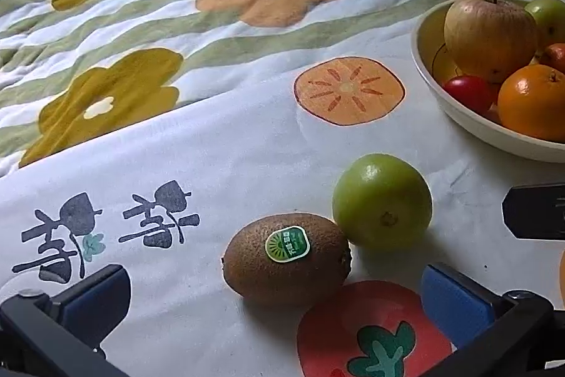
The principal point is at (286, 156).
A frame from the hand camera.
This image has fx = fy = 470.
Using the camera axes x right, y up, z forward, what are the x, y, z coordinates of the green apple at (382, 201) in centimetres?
(5.4, -1.9, 22.9)
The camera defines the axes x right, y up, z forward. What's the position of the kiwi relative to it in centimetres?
(0.5, -4.5, 22.0)
